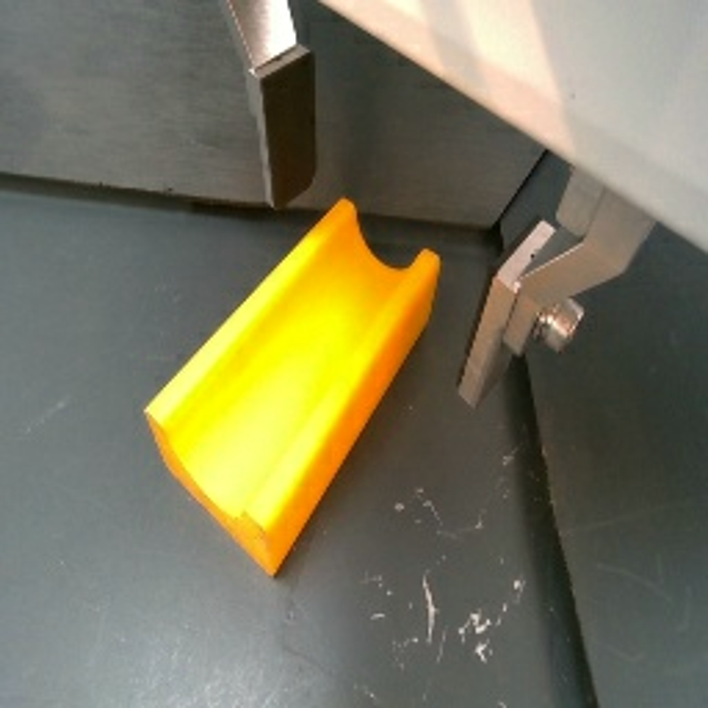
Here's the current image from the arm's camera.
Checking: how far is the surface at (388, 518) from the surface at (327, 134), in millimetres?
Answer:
My estimate is 133mm.
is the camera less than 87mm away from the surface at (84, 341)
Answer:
no
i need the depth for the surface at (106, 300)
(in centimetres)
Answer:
It's roughly 18.3cm from the lens.
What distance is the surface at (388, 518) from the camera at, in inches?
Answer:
The depth is 5.6in.
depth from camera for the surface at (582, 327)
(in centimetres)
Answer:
I'd say 15.5cm.
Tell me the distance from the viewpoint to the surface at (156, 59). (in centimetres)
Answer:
The camera is 19.9cm from the surface at (156, 59).
